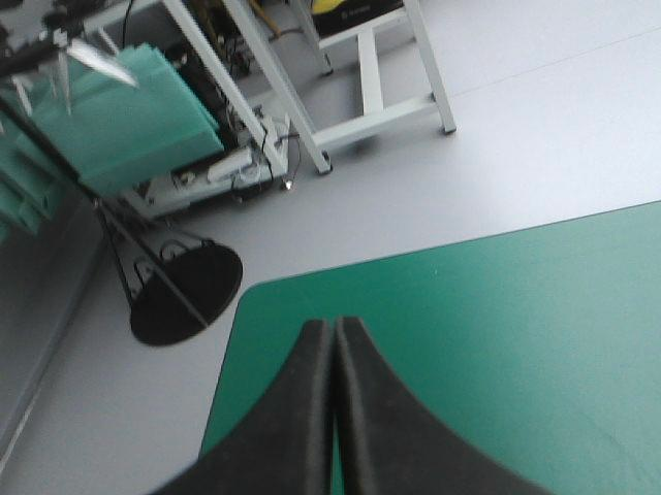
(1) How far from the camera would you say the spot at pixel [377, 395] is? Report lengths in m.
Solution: 0.083 m
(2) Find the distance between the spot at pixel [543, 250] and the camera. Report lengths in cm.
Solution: 58.2 cm
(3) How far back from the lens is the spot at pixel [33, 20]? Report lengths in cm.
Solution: 157.5 cm
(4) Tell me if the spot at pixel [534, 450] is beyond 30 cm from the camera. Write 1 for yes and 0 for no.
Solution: 1
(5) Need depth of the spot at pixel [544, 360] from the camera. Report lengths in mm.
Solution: 485 mm
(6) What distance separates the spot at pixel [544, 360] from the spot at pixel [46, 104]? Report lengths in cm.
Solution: 178.0 cm
